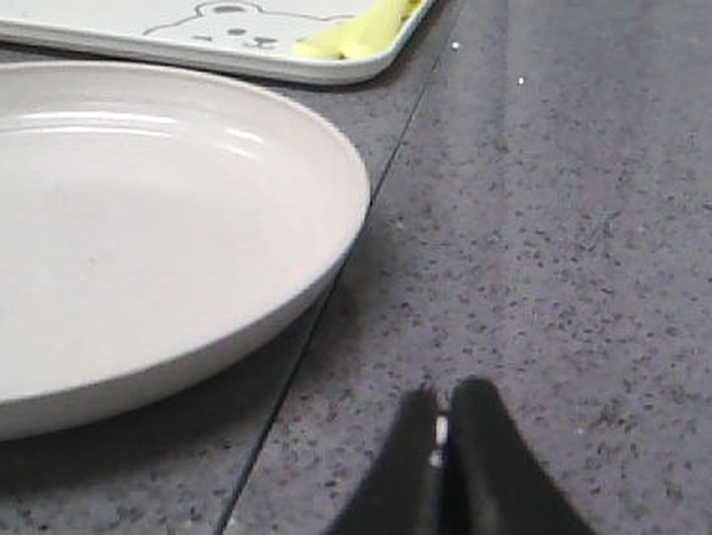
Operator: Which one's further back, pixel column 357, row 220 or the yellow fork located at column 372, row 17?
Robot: yellow fork located at column 372, row 17
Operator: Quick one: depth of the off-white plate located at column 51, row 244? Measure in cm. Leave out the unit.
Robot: 29.5
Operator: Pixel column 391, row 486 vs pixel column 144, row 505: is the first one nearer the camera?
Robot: Yes.
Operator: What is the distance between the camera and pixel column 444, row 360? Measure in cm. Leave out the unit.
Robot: 25.4
